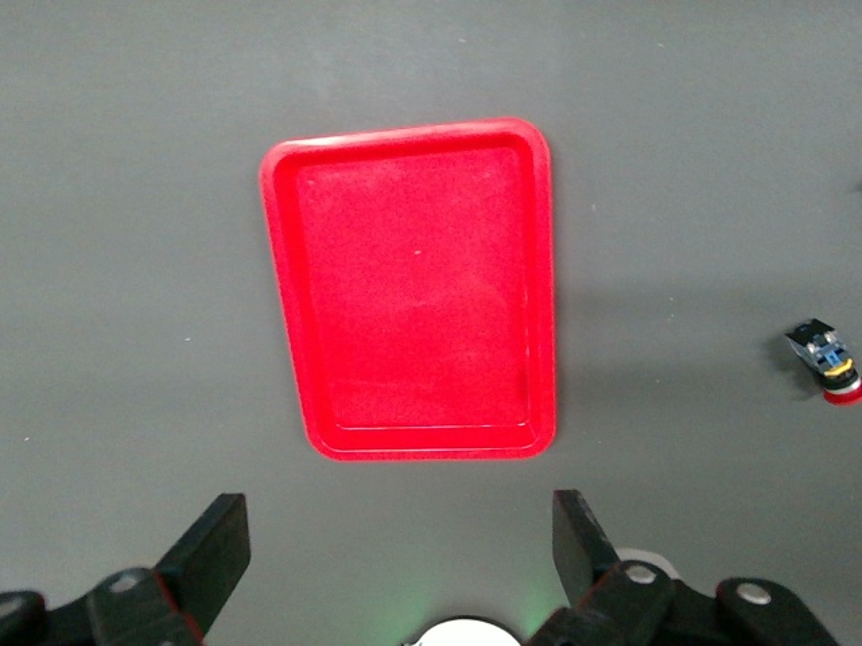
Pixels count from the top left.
For my lab report, what is the width of the red tray at (411,232) (millimetres)?
Answer: 266
How far does the camera sit from the red tray at (411,232) (millimetres)?
Answer: 507
